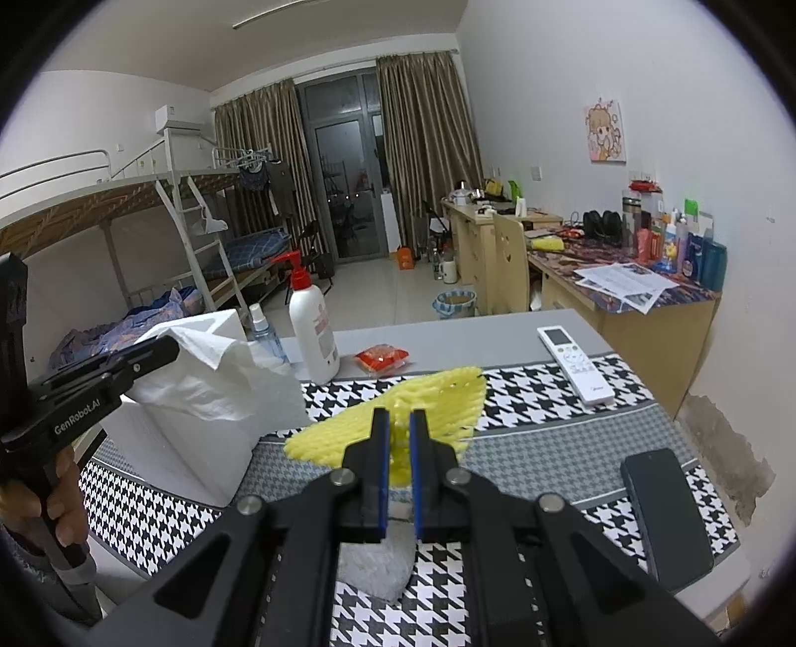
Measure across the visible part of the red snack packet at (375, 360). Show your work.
True size ≈ 7.1 cm
Edges: (360, 366), (404, 350)
Size in pixels = √((404 - 360)² + (366 - 350)²) = 47 px
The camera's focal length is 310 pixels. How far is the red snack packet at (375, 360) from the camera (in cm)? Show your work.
Depth = focal length · true size / size in pixels = 310 · 7.1 / 47 = 46.8 cm
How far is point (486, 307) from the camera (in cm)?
190.7
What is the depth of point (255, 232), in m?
3.593
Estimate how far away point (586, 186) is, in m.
1.232
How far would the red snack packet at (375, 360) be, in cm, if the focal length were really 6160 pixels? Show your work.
Depth = focal length · true size / size in pixels = 6160 · 7.1 / 47 = 930.6 cm
